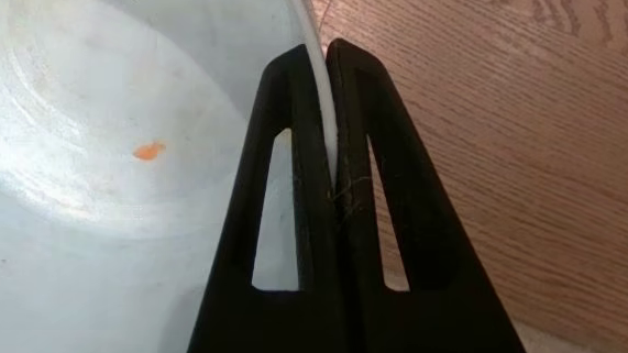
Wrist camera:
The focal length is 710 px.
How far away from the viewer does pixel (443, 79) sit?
678 millimeters.
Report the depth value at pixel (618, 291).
682 millimeters.
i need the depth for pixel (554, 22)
681 millimeters.
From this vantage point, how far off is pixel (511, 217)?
679 millimeters.
